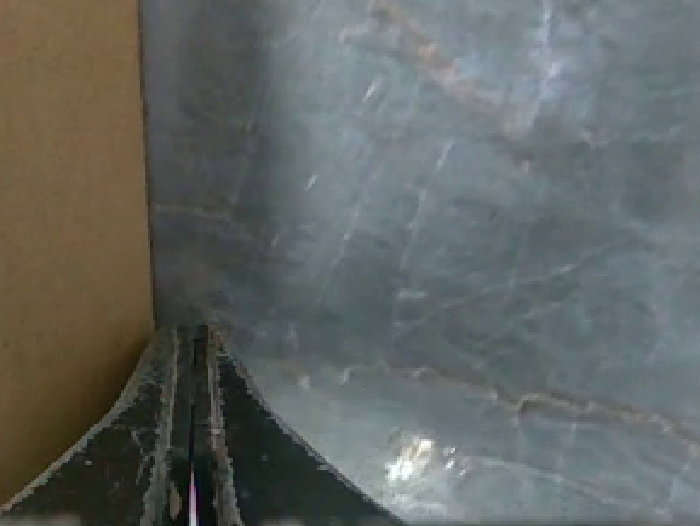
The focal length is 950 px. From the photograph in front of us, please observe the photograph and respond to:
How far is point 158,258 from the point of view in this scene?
0.148 m

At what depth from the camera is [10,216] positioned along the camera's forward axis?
0.324 feet

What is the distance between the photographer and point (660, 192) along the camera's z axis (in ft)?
0.432

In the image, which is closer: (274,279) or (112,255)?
(112,255)

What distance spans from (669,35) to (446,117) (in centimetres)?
2.9

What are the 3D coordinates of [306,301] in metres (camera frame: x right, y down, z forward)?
(-0.007, 0.006, 0.146)

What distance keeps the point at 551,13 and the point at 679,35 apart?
0.016 meters

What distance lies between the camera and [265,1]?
13.2cm

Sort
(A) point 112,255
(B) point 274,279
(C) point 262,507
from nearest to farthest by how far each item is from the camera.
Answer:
1. (C) point 262,507
2. (A) point 112,255
3. (B) point 274,279

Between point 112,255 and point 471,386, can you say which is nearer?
point 112,255

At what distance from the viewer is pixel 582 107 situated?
0.130m

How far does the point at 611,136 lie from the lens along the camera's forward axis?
0.130 metres

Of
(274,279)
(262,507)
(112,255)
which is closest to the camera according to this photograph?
(262,507)

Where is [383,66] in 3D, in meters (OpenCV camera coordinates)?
(0.004, -0.027, 0.132)

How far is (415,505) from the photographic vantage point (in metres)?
0.154

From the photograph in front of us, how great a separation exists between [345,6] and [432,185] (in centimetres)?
2.8

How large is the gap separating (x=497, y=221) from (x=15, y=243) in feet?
0.222

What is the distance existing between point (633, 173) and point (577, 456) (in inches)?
1.70

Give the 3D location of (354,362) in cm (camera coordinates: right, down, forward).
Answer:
(0.0, 1.5, 14.8)

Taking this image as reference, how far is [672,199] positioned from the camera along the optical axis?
0.132 m

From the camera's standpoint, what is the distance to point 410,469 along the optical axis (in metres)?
0.152

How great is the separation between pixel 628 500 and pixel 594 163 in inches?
2.02
